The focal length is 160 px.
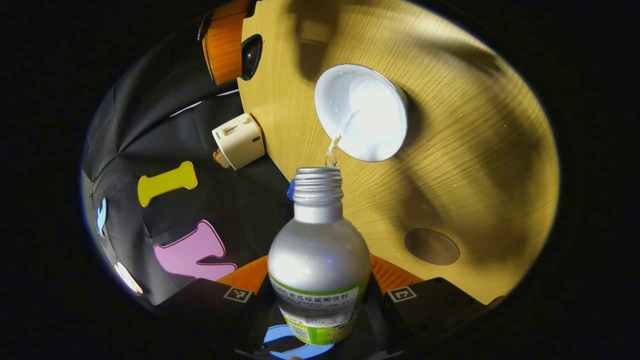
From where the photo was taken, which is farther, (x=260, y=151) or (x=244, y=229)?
(x=260, y=151)

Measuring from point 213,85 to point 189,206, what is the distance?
0.549m

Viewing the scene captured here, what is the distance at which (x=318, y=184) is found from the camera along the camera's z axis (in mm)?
85

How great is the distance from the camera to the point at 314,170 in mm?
86

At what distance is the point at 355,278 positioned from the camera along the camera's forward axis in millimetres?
72

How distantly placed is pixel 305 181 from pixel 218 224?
1.505 feet

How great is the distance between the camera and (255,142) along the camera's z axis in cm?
49.5

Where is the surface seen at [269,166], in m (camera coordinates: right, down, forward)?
(-0.186, -0.066, 0.573)

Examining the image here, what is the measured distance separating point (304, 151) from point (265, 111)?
0.176 meters

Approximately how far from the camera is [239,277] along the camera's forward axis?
0.080 m

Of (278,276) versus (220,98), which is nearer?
(278,276)

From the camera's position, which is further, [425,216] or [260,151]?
[260,151]

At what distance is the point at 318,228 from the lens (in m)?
0.082

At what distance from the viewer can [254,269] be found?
0.312ft

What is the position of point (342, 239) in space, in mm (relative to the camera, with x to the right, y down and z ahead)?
(12, 35, 79)

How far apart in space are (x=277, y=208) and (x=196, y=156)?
1.366 ft

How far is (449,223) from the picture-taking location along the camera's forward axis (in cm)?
14.0

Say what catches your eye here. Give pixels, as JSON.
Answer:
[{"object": "coaster", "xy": [431, 247]}]
